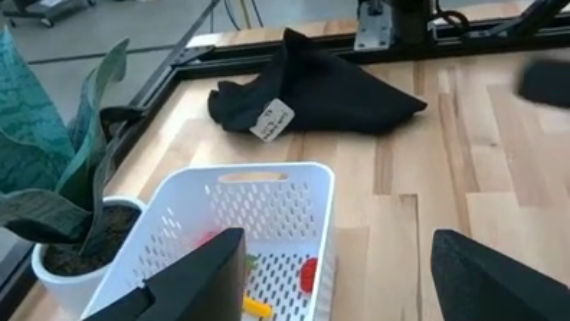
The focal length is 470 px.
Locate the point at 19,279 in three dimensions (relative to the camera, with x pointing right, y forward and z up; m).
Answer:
(-0.298, 0.526, -0.134)

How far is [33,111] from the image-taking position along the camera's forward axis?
0.398 metres

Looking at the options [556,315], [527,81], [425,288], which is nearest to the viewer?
[556,315]

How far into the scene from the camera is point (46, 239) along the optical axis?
403 mm

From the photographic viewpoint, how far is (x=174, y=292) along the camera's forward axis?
73 millimetres

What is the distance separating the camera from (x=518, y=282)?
0.246ft

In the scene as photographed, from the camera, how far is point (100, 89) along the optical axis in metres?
0.374

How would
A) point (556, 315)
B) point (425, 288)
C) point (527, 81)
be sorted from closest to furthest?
1. point (556, 315)
2. point (527, 81)
3. point (425, 288)

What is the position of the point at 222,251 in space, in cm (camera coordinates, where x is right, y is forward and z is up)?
(-1.2, 9.1, -1.8)

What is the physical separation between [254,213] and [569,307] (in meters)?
0.408

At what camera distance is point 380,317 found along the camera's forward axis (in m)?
0.419

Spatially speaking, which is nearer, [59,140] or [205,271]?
[205,271]

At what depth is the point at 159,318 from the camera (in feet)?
0.210

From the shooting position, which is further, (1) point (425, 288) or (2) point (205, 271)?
(1) point (425, 288)

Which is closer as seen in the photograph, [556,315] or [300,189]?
[556,315]

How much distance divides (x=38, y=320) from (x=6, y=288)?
0.196 feet

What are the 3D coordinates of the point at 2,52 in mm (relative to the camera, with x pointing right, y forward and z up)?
(-242, 405, 92)

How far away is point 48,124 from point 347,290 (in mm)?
307

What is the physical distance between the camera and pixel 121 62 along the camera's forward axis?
37.3cm

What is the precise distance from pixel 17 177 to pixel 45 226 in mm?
46

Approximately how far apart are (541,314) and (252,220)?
41.3cm

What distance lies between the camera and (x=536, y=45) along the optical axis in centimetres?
81.7

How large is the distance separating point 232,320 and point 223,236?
18 millimetres
